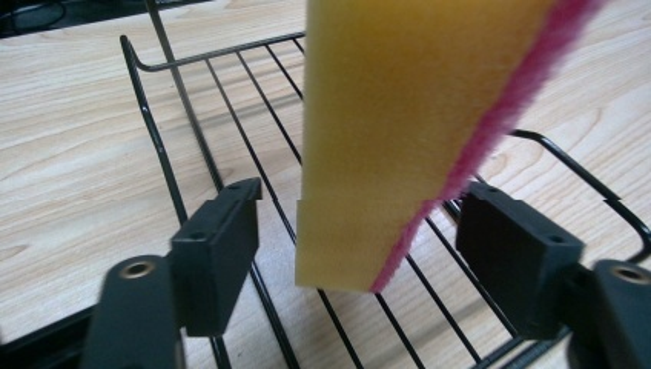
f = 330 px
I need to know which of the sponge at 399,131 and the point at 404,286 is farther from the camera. The point at 404,286.
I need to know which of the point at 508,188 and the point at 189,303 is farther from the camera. The point at 508,188.
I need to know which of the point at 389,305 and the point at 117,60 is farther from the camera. The point at 117,60.
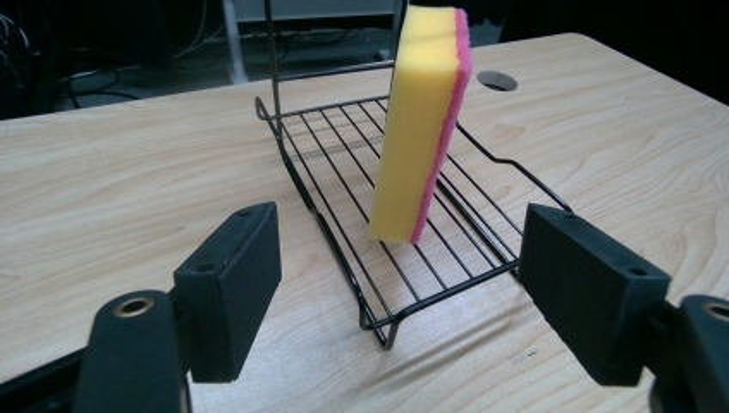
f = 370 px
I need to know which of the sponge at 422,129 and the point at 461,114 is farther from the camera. The point at 461,114.
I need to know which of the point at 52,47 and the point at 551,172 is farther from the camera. The point at 52,47.
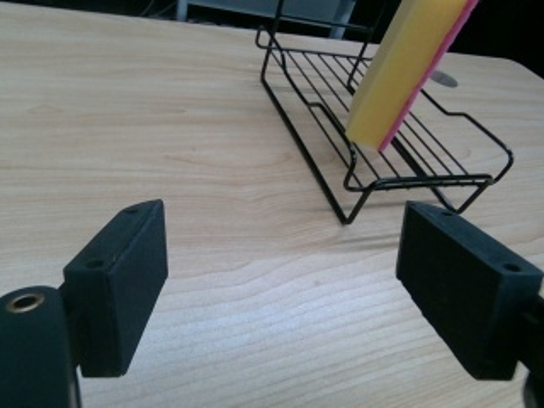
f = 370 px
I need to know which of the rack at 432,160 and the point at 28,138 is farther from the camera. The rack at 432,160.
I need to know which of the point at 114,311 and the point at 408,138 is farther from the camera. The point at 408,138.
